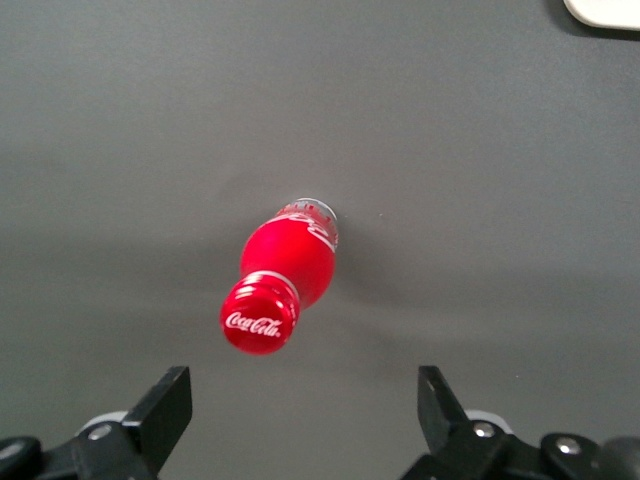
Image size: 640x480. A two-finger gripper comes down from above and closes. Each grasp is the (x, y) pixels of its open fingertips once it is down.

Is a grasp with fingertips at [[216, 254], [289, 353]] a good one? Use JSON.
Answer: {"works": true}

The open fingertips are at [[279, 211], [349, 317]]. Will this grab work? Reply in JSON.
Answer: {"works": false, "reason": "slips"}

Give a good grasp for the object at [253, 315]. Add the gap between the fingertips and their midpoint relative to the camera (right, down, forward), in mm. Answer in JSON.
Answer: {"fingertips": [[218, 268], [320, 320]], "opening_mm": 51, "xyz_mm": [-24, 24, 171]}

